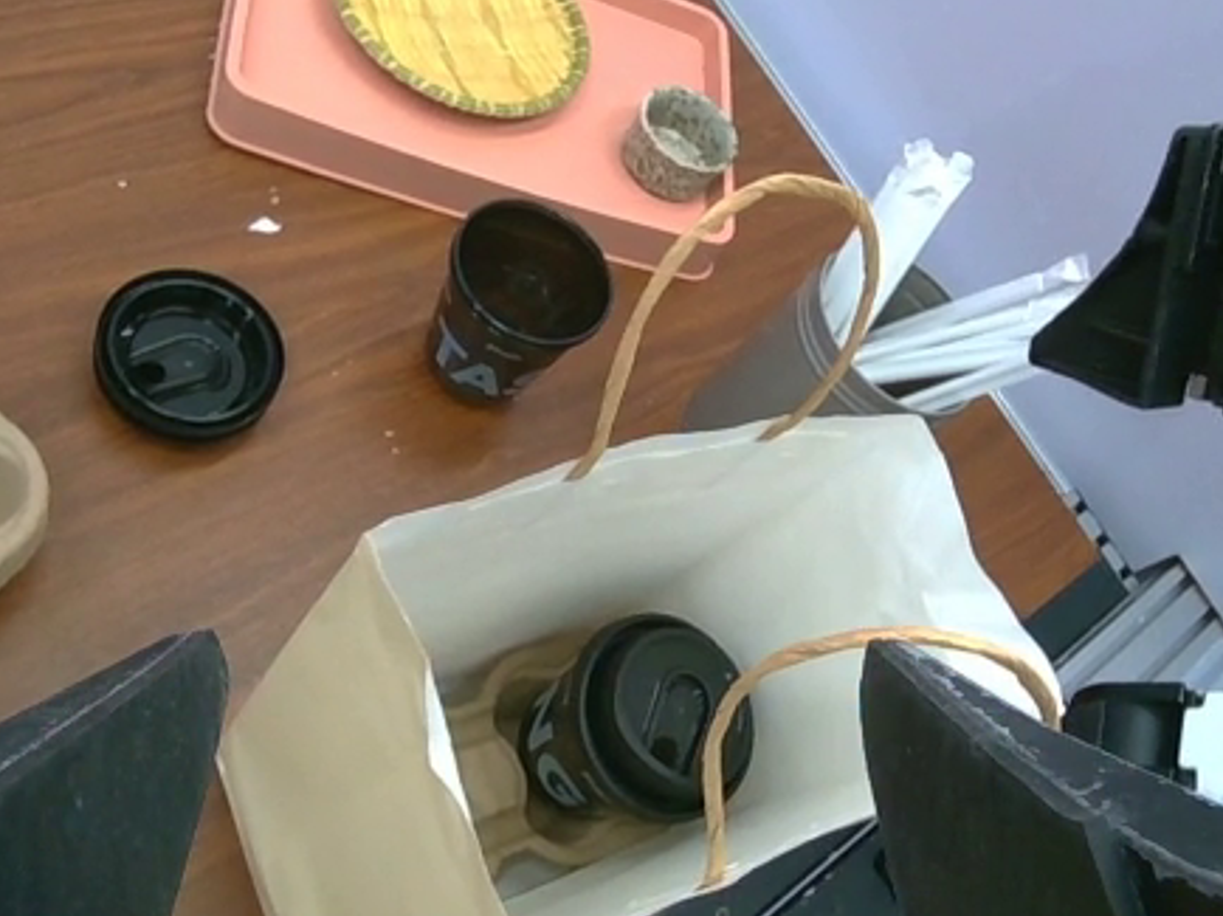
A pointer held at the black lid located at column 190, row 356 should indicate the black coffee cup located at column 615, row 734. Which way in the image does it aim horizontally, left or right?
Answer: right
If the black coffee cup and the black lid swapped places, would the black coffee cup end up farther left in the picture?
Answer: yes
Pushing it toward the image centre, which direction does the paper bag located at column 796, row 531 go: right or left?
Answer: left
